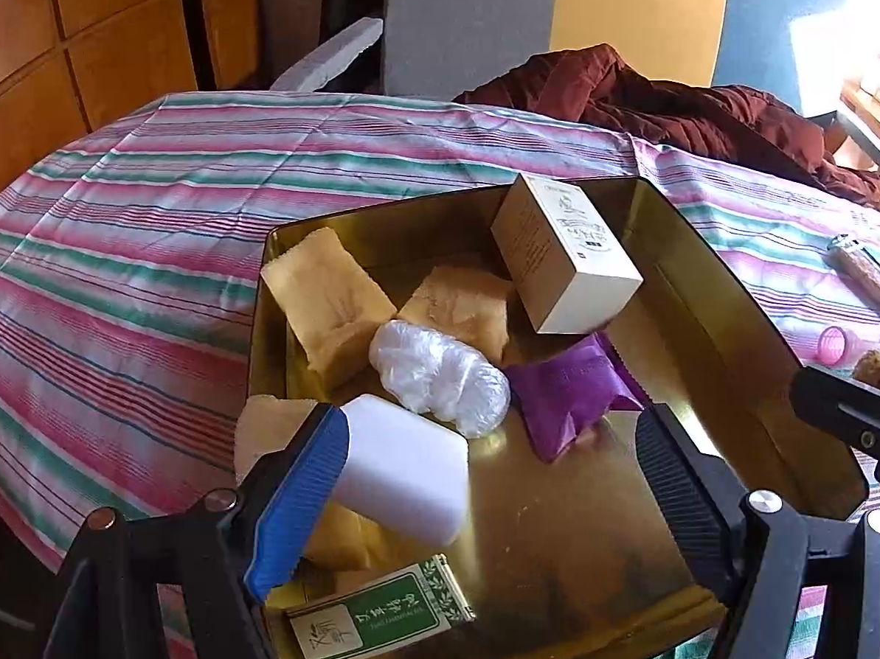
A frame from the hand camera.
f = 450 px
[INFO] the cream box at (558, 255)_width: 7.0 cm
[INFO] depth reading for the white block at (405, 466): 15.4 cm
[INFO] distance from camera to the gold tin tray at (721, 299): 26.6 cm
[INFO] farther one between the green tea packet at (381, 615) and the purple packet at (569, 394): the purple packet
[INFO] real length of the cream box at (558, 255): 10.8 cm
